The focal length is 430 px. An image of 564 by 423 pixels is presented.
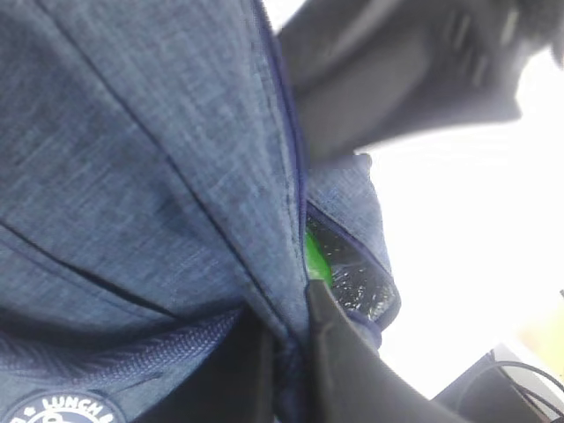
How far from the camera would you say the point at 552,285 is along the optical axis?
354mm

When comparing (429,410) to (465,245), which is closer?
(429,410)

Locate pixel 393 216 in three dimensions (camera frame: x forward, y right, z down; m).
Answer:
(0.313, 0.080, 0.014)

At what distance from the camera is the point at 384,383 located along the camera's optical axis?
7.2 centimetres

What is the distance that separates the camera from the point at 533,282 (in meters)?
0.35

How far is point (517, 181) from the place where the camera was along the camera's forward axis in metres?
0.33

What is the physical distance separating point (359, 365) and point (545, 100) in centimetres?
32.4

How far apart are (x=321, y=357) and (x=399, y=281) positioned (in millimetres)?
257

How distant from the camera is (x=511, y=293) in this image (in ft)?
1.13

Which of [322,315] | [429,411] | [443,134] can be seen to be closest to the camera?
[429,411]

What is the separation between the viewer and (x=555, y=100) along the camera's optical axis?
32.7cm

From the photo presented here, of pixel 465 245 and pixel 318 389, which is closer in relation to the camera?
pixel 318 389

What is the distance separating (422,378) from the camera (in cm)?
33.8

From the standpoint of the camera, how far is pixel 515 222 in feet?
1.10

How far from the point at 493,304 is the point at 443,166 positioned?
0.12 m

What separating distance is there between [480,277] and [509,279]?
27mm

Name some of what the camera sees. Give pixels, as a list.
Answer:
- bag fabric (159,176)

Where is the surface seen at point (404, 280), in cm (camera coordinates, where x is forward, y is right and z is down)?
(32.2, 9.1, 6.2)
